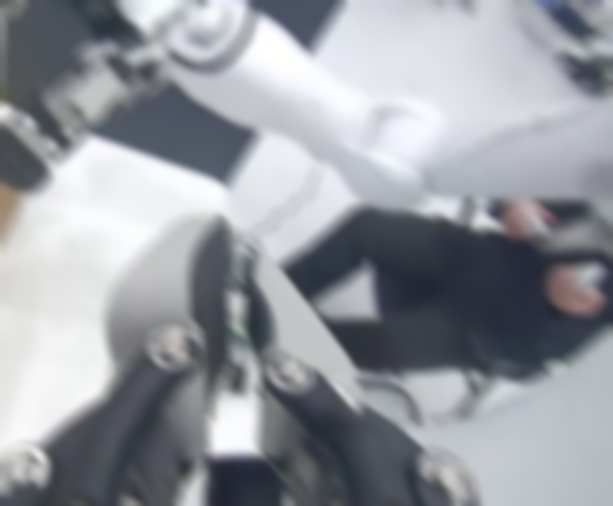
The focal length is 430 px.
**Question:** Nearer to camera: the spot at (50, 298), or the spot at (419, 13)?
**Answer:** the spot at (50, 298)

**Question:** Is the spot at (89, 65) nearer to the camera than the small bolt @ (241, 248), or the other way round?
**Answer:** the small bolt @ (241, 248)

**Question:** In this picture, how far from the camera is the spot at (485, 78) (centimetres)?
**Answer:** 441.1 centimetres

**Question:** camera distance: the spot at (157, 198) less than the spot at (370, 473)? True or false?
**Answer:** false

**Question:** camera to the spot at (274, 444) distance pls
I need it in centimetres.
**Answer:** 9.1 centimetres

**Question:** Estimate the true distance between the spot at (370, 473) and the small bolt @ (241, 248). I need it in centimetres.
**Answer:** 7.4 centimetres

